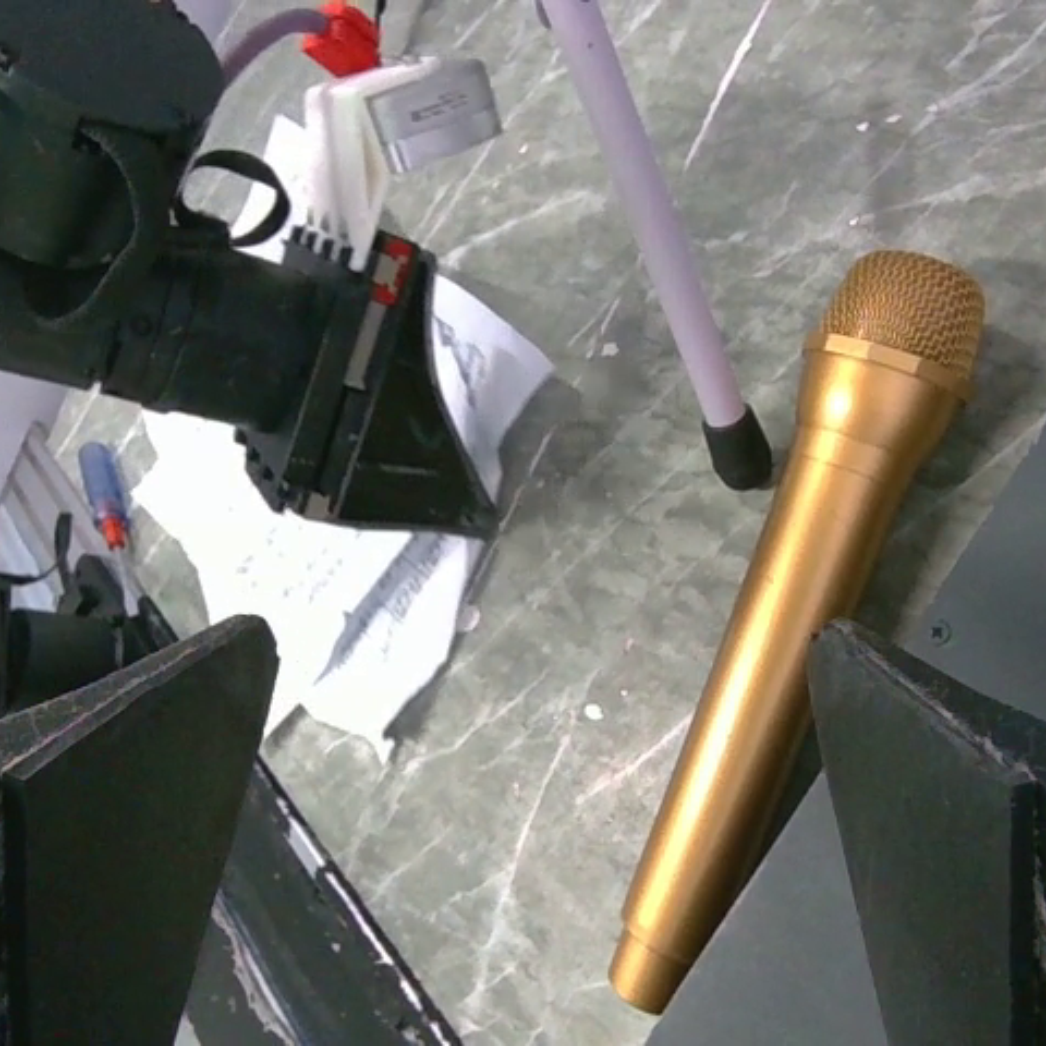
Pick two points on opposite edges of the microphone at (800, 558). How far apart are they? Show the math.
Actual span ≈ 23.2 cm
Edges: (610, 978), (936, 260)
Apparent span = √((936 - 610)² + (978 - 260)²) = 789 px
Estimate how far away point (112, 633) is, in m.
0.561
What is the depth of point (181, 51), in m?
0.233
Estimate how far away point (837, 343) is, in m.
0.261
